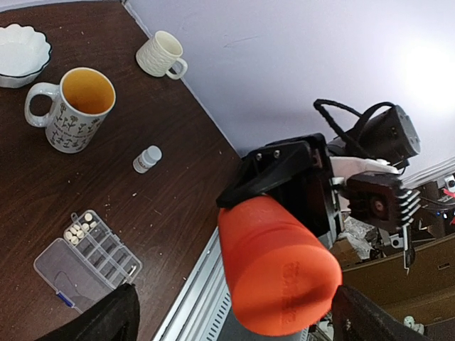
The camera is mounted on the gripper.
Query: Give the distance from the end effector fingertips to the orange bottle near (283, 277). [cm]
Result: About 2.3 cm from the orange bottle near (283, 277).
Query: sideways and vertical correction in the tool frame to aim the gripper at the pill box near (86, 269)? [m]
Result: The sideways and vertical offset from the gripper's axis to the pill box near (86, 269) is 0.223 m to the left and 0.160 m down.
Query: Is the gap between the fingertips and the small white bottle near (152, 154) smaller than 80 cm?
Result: Yes
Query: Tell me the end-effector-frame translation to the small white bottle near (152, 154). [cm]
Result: Move 14.9 cm to the left, 4.3 cm down and 32.3 cm forward.
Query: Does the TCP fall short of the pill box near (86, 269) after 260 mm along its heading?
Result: No
